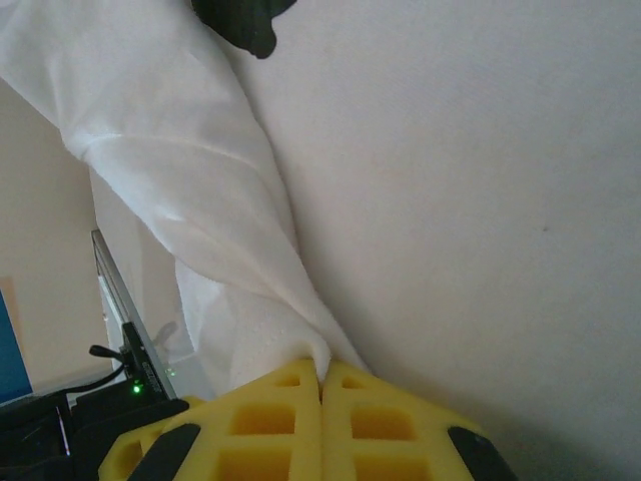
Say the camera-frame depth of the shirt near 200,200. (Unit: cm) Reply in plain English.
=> Looking through the camera, the shirt near 200,200 is about 11.5 centimeters away.
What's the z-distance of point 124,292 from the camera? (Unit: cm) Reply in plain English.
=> From the viewpoint of this photo, point 124,292 is 43.8 centimeters away.
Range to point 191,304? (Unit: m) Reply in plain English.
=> Point 191,304 sits 0.129 meters from the camera.
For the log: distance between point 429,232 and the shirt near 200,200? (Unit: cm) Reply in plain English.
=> A straight line from point 429,232 to the shirt near 200,200 would be 6.9 centimeters long.
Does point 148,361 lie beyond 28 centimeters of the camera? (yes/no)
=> Yes
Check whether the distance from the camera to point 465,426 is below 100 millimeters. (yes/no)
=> Yes
